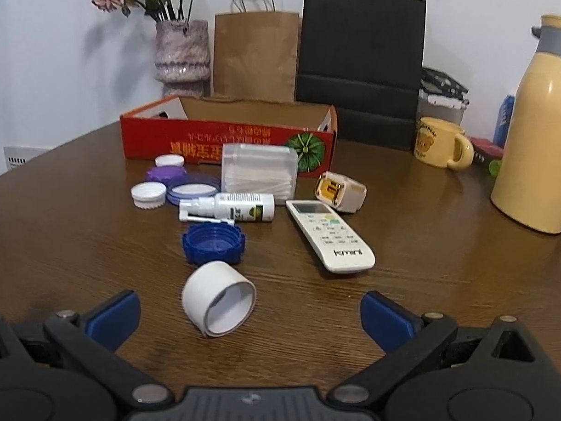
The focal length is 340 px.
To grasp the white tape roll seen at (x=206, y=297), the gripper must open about 4.4 centimeters.
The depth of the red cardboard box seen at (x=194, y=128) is 48.1 centimeters.
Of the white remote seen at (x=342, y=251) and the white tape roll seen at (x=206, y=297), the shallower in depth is the white tape roll.
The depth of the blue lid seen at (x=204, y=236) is 30.9 centimeters.
